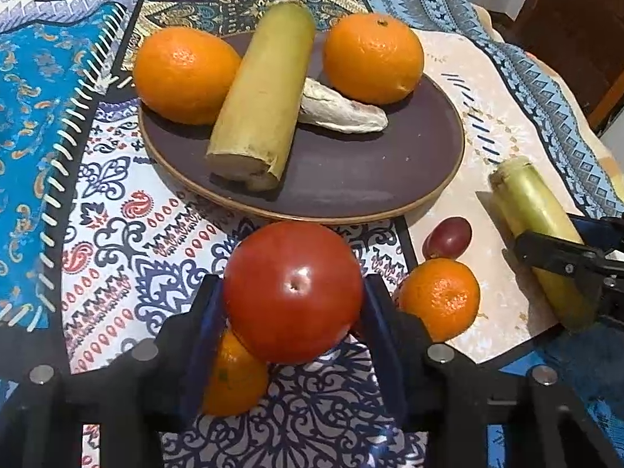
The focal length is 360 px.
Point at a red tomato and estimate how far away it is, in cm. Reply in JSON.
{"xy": [292, 296], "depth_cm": 9.7}
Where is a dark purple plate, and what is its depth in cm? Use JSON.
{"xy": [338, 177], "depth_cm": 18.6}
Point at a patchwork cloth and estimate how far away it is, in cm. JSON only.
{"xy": [7, 227], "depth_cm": 14.6}
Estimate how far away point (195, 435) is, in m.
0.11
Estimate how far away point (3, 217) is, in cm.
14.7
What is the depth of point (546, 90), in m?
0.29
